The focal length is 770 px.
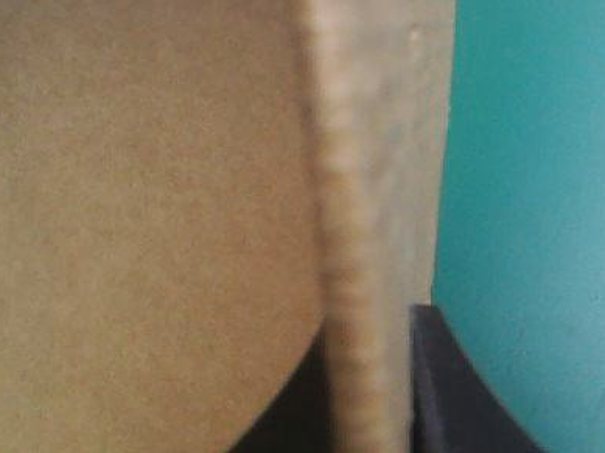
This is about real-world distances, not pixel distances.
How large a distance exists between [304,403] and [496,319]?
1.046ft

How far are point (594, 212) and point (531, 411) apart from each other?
0.108 metres

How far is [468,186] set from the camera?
427 mm

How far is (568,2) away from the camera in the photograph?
17.87 inches

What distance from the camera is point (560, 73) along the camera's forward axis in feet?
1.424

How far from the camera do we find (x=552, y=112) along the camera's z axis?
426 millimetres

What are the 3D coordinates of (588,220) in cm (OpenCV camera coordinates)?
(15.0, -0.3, 39.4)

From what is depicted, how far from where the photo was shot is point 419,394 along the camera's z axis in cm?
9.3

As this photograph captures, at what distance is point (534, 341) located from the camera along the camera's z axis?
0.381 m

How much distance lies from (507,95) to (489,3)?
0.073 meters

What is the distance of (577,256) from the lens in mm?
389

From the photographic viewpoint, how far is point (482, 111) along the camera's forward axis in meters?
0.442

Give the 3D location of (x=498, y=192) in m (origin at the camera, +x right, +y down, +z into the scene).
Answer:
(0.108, -0.019, 0.418)

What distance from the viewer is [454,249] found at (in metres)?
0.415

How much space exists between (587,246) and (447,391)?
0.323 metres

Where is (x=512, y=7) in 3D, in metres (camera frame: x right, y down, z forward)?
(0.132, -0.138, 0.466)
